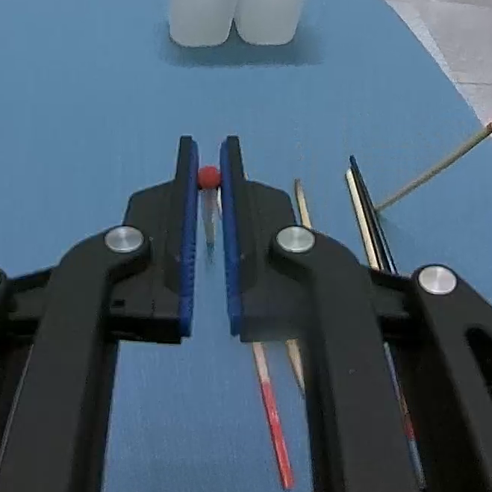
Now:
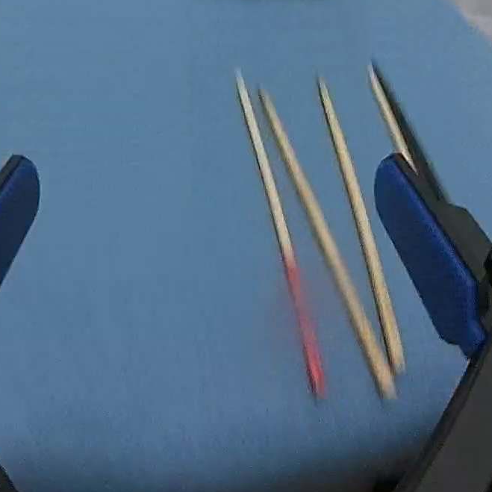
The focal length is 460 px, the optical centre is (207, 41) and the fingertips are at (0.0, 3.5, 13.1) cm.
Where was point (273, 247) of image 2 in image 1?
[252, 371]
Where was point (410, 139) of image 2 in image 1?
[382, 249]
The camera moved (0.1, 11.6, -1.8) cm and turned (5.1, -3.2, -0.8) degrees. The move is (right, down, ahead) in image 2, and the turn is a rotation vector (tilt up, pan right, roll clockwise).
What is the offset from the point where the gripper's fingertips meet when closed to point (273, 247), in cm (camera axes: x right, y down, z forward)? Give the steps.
In image 1: (252, 371)
Lens distortion: too large to triangulate
Estimated depth ≈ 23.3 cm
Right of the camera ≈ 3.6 cm
Down from the camera ≈ 11.4 cm
From the fingertips = (right, down, depth) − fingertips = (3.6, 11.4, 23.3) − (0.0, 3.5, 13.1) = (3.6, 7.9, 10.2) cm
Would the fingertips close on that exact spot? no
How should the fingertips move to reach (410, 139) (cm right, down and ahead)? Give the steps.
In image 1: (382, 249)
Lens distortion: too large to triangulate
Estimated depth ≈ 30.7 cm
Right of the camera ≈ 14.9 cm
Down from the camera ≈ 7.2 cm
From the fingertips = (right, down, depth) − fingertips = (14.9, 7.2, 30.7) − (0.0, 3.5, 13.1) = (14.9, 3.7, 17.6) cm
Would the fingertips close on that exact spot? no
